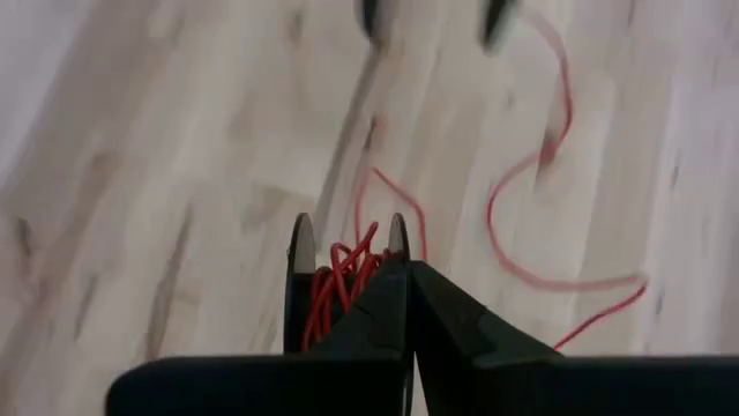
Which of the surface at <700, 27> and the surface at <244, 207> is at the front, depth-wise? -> surface at <244, 207>
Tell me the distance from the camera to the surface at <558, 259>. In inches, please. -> 9.6
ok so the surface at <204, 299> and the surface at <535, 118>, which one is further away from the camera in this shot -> surface at <535, 118>
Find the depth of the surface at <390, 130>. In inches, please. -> 9.5
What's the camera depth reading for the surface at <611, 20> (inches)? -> 10.9
